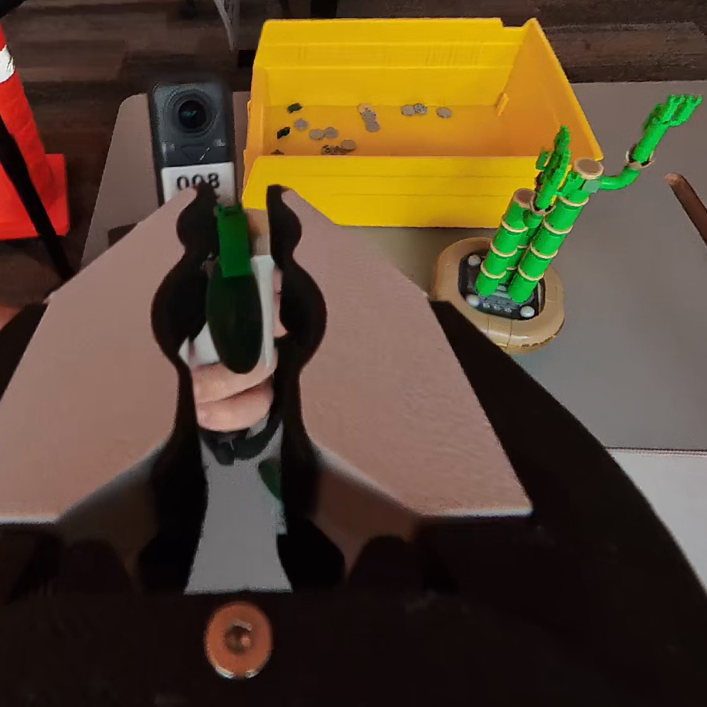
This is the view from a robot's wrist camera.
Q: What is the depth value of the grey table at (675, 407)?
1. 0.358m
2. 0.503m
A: 2
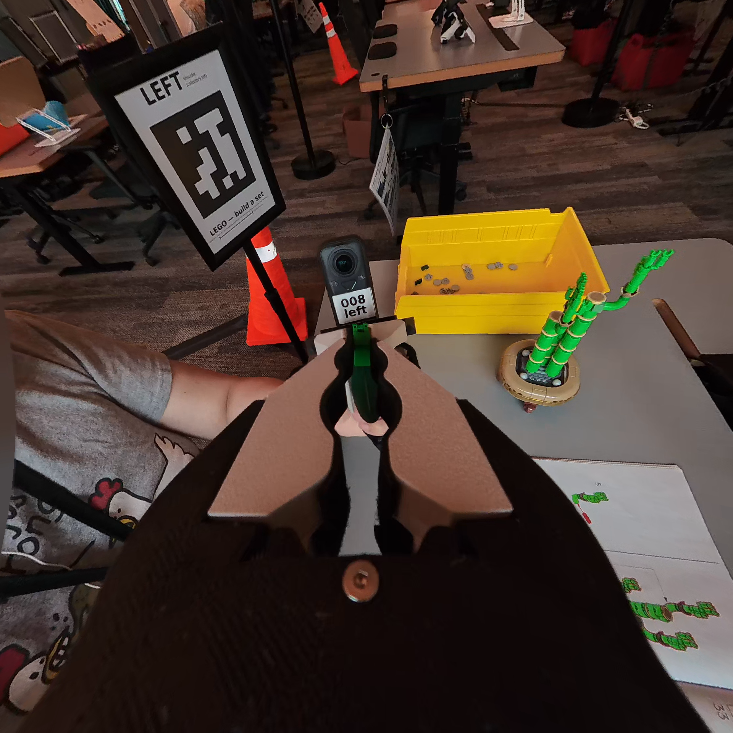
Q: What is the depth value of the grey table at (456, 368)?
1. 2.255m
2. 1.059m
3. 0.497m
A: 3
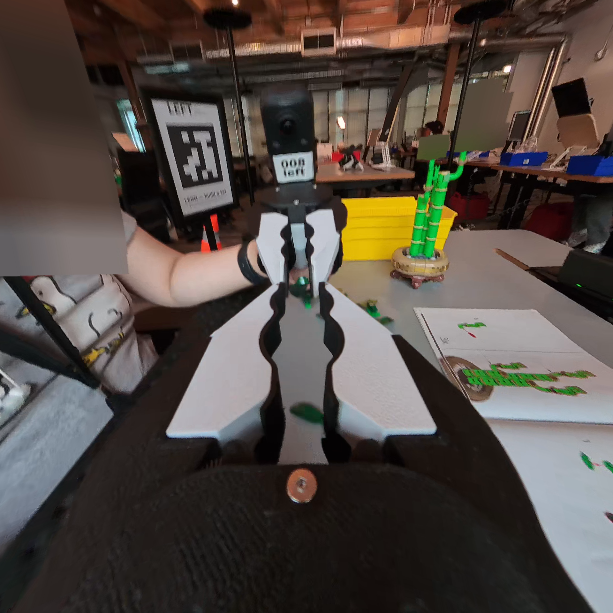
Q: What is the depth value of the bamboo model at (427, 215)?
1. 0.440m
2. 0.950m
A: 1
